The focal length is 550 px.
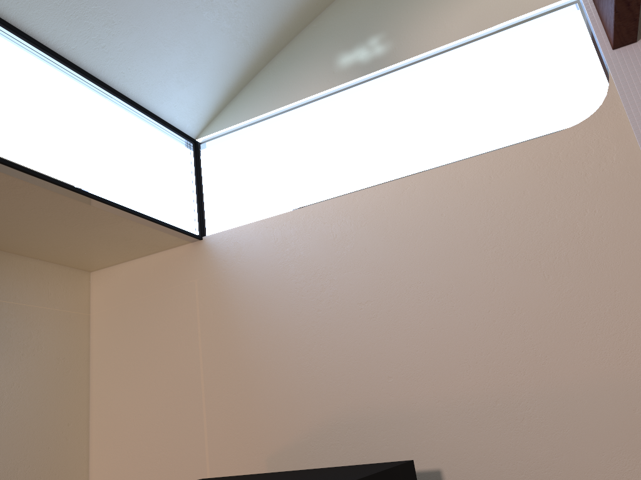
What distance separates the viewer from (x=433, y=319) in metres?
2.27

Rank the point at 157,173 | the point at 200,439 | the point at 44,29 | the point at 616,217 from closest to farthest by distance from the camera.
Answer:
1. the point at 616,217
2. the point at 44,29
3. the point at 200,439
4. the point at 157,173

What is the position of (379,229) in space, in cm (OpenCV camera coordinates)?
(26, -15, 248)

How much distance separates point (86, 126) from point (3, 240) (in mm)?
703

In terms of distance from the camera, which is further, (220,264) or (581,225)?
(220,264)

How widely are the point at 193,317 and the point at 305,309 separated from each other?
64cm

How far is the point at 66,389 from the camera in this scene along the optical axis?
287 centimetres

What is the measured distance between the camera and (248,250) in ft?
9.08

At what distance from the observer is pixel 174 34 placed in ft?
8.62

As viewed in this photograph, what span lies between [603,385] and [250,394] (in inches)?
57.7

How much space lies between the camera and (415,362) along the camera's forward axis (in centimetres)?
226

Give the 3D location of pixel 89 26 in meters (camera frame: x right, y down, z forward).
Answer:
(-0.99, -1.01, 2.37)

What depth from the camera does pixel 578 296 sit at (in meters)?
2.05

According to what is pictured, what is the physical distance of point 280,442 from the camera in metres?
2.45

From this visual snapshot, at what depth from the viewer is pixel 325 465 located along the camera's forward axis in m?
2.34

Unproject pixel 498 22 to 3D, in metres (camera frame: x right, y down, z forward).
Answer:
(0.81, -1.09, 2.52)

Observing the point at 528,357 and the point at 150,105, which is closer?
the point at 528,357

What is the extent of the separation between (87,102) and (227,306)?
114 centimetres

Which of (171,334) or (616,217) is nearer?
(616,217)

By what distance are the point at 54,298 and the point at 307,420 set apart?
1.54 m

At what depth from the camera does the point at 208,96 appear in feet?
9.81

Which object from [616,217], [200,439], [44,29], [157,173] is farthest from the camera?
[157,173]

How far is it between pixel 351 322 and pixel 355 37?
4.89ft
